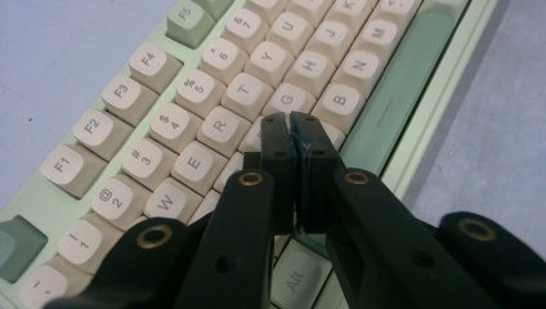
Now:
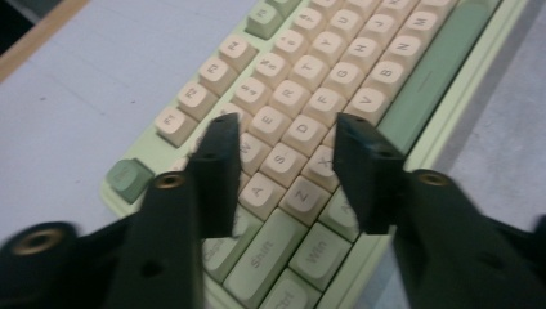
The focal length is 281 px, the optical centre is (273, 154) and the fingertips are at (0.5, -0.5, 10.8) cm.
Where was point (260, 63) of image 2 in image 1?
[184, 84]
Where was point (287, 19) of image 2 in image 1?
[219, 23]
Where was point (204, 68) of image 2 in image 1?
[109, 91]
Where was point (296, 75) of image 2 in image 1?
[231, 100]
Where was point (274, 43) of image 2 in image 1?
[202, 56]
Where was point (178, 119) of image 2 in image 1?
[74, 163]
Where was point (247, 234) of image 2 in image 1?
out of view
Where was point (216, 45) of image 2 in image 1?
[131, 54]
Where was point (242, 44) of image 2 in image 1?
[160, 57]
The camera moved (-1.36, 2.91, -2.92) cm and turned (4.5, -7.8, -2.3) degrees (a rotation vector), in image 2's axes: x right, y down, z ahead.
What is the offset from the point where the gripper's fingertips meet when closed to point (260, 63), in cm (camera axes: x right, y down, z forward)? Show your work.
Same point in image 1: (184, 84)
Lens distortion: small
Corrected for the turn = (184, 84) rotated by (-4.5, 7.8, 2.3) degrees = (228, 106)
Shift in y = 106 - 63 = 43 px
Pixels from centre = 106 - 154 = -48 px
Depth = (focal length * move down - pixels from centre * move ahead) / shift = (281 * 2.91 - (-48) * (-2.92)) / 43 = (817.71 - 140.16) / 43 = 677.55 / 43 = 15.8 cm
Right of the camera = (x - centre x) * depth / focal length = (260 - 273) * 15.8 / 281 = -0.7 cm
Down from the camera = (y - centre y) * depth / focal length = (63 - 154) * 15.8 / 281 = -5.1 cm
Offset = (right, down, depth) - fingertips = (-0.7, -5.1, 15.8) - (0.5, -0.5, 10.8) = (-1.2, -4.6, 5.0) cm
Between the fingers? no
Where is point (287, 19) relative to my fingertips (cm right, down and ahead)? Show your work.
Same point in image 1: (219, 23)
Lens distortion: small
Corrected for the turn = (219, 23) rotated by (-4.5, 7.8, 2.3) degrees = (264, 50)
Shift in y = 50 - 19 = 31 px
Pixels from centre = 50 - 154 = -104 px
Depth = (focal length * move down - pixels from centre * move ahead) / shift = (281 * 2.91 - (-104) * (-2.92)) / 31 = (817.71 - 303.68) / 31 = 514.03 / 31 = 16.6 cm
Right of the camera = (x - centre x) * depth / focal length = (287 - 273) * 16.6 / 281 = 0.8 cm
Down from the camera = (y - centre y) * depth / focal length = (19 - 154) * 16.6 / 281 = -8.0 cm
Offset = (right, down, depth) - fingertips = (0.8, -8.0, 16.6) - (0.5, -0.5, 10.8) = (0.3, -7.5, 5.8) cm
Between the fingers? no
